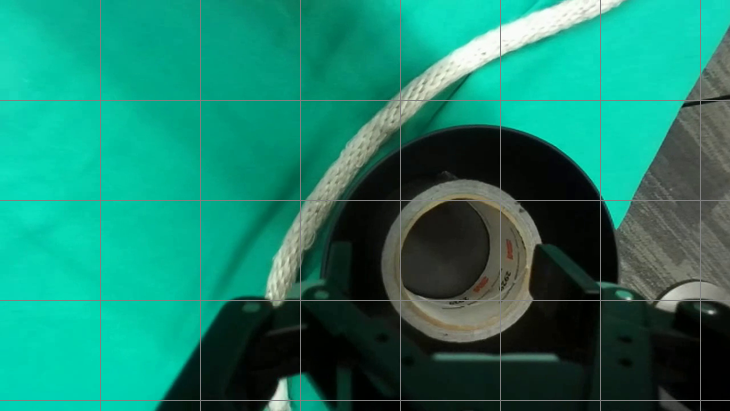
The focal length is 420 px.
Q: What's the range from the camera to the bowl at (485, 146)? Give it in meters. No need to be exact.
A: 0.23
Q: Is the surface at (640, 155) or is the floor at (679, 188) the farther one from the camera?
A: floor at (679, 188)
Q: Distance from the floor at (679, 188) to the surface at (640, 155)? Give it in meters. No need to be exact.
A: 1.25
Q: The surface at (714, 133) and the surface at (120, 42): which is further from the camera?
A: surface at (714, 133)
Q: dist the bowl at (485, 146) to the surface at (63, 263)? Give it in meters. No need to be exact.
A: 0.25
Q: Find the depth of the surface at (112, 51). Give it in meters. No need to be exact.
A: 0.24
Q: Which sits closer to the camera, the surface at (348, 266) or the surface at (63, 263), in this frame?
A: surface at (348, 266)
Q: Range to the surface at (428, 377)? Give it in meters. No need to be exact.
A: 0.08
